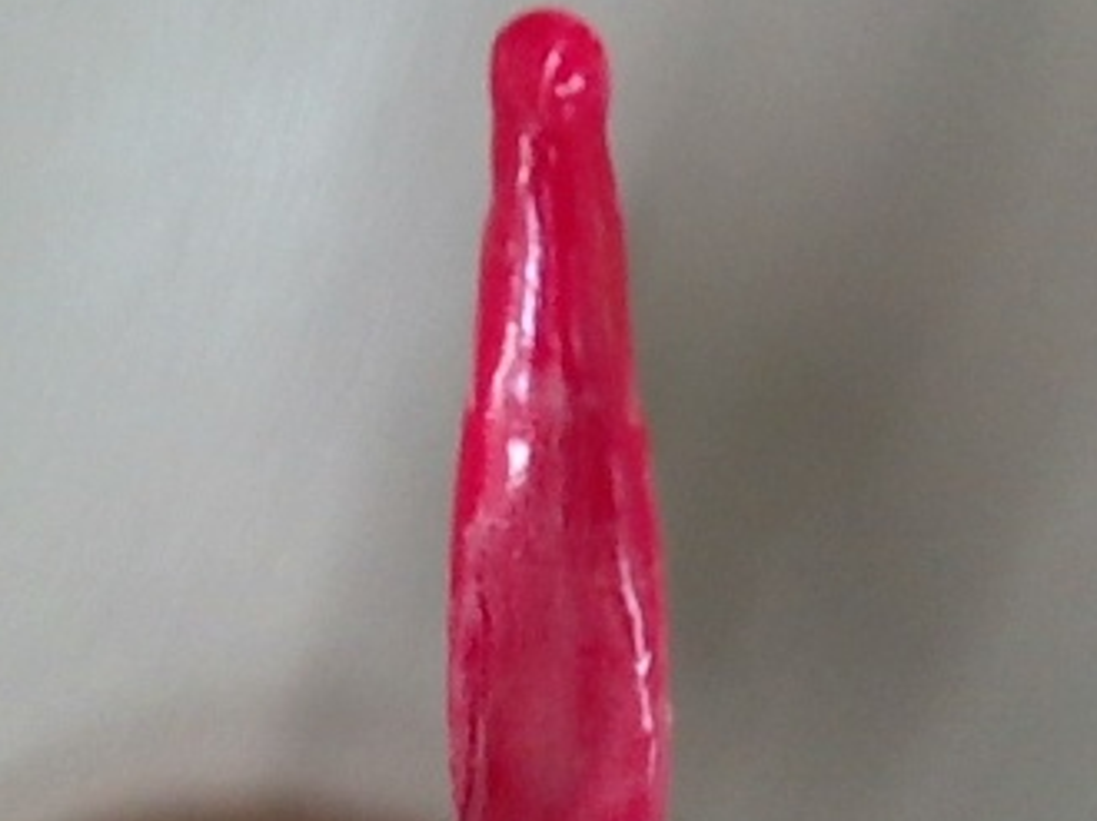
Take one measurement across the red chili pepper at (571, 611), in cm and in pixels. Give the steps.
True size ≈ 2.3 cm
Edge pixels: (451, 608), (667, 614)
Apparent size = √((667 − 451)² + (614 − 608)²) = 216 px
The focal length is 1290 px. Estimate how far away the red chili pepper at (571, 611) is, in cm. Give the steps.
Depth = focal length × true size ÷ apparent size = 1290 × 2.3 ÷ 216 = 13.7 cm
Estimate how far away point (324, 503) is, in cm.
27.8
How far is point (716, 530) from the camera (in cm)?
28.8
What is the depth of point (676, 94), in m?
0.268
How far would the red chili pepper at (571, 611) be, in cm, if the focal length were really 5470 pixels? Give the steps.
Depth = focal length × true size ÷ apparent size = 5470 × 2.3 ÷ 216 = 58.2 cm
